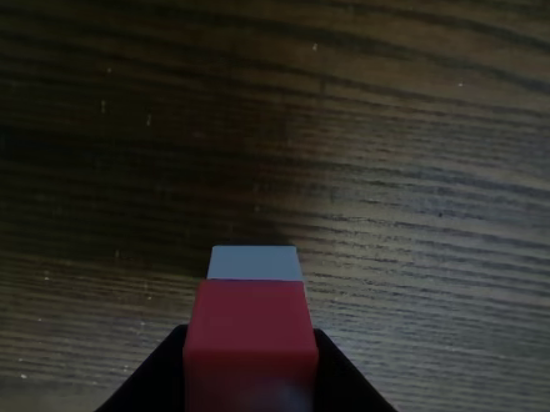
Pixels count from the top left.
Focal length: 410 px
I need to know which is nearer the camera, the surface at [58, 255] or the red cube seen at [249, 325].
red cube seen at [249, 325]

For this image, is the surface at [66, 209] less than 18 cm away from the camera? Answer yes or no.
Yes.

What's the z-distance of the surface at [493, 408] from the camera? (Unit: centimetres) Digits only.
15.4

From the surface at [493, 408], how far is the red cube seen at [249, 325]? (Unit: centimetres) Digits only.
11.8

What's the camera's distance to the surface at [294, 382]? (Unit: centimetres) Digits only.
8.1

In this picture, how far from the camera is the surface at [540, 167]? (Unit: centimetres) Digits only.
12.5

